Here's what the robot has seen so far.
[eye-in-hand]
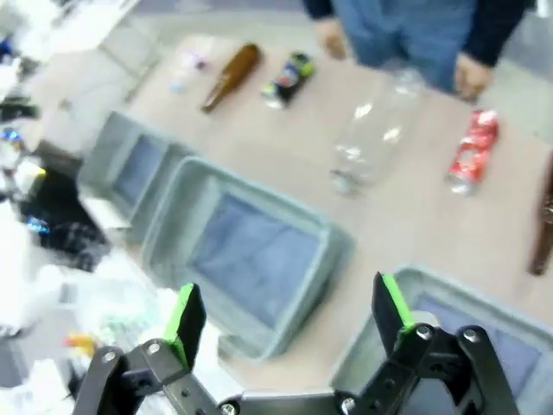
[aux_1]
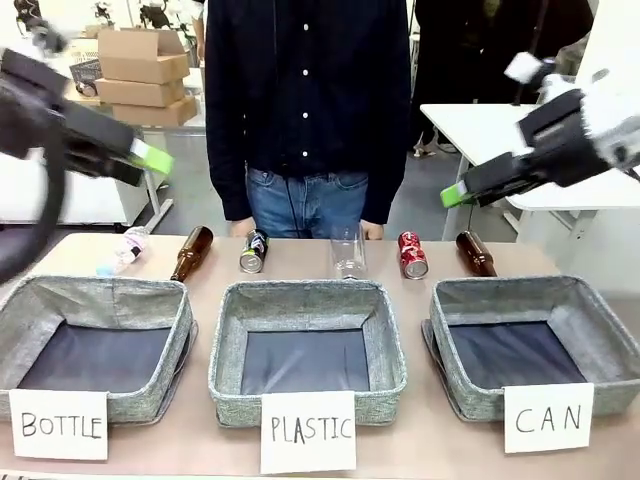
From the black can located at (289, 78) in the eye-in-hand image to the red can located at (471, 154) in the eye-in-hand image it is 35.3 cm.
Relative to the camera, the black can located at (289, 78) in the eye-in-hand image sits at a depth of 55.9 cm.
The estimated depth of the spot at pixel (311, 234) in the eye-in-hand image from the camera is 48.2 cm.
